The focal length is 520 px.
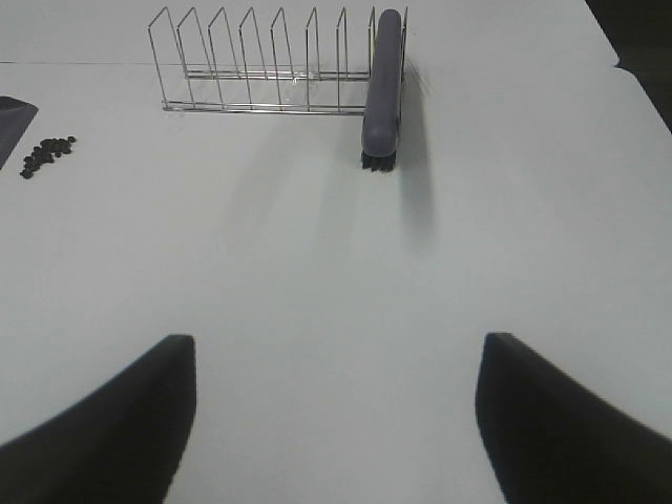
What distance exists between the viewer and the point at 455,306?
1.396 ft

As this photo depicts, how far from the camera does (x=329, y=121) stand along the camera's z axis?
0.620 m

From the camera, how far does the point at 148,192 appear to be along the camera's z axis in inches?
20.94

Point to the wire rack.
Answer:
(264, 63)

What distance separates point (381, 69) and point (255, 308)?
0.797 ft

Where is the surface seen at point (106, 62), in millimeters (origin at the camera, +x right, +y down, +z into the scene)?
(-311, -232, 718)

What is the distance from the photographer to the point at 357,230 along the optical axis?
48.8cm

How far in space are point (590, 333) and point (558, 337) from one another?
0.084ft

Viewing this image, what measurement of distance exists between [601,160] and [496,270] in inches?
7.94

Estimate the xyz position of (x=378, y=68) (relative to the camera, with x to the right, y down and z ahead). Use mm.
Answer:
(39, -152, 486)

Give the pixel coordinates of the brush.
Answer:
(383, 85)

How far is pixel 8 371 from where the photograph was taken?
1.288 ft

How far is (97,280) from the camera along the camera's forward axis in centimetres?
45.2

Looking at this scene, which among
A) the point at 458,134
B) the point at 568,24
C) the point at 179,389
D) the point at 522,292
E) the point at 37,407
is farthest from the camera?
the point at 568,24

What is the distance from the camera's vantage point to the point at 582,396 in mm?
90

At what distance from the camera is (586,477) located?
7.6 centimetres

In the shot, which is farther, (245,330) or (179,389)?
(245,330)

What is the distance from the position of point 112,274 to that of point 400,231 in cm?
25.7

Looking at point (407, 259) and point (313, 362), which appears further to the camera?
point (407, 259)
